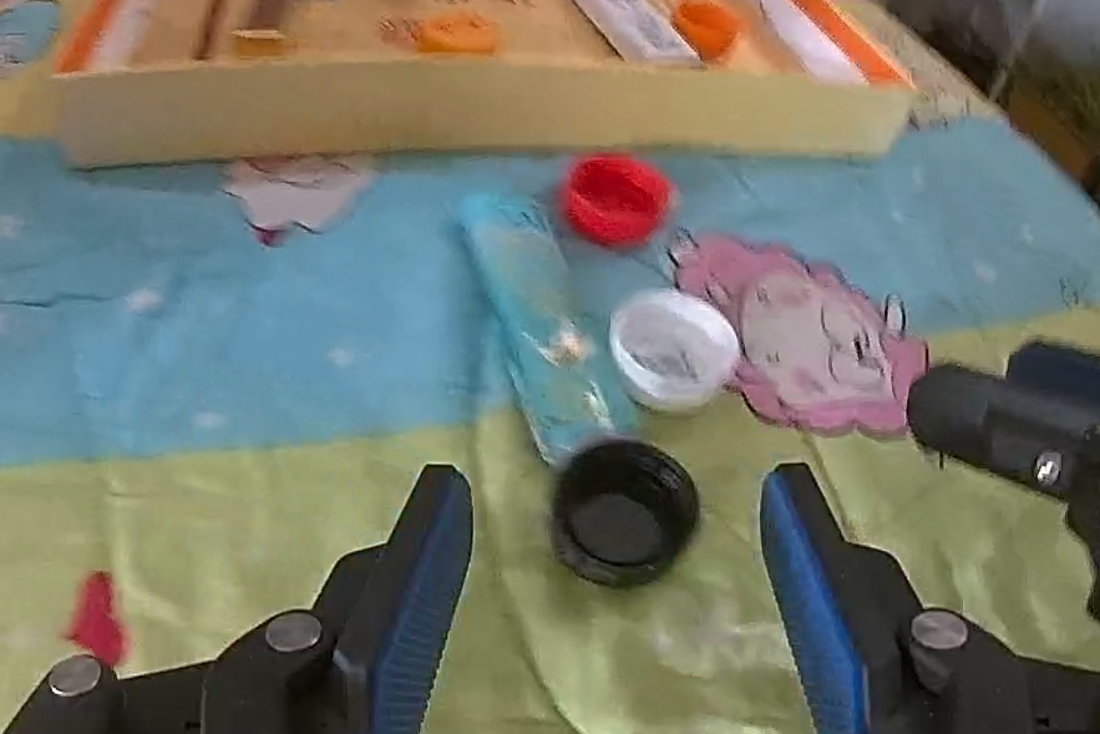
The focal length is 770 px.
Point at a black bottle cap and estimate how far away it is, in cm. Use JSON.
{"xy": [627, 502], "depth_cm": 15.7}
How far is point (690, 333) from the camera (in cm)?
18.6
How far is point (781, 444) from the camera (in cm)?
18.0
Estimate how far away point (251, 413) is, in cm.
15.2
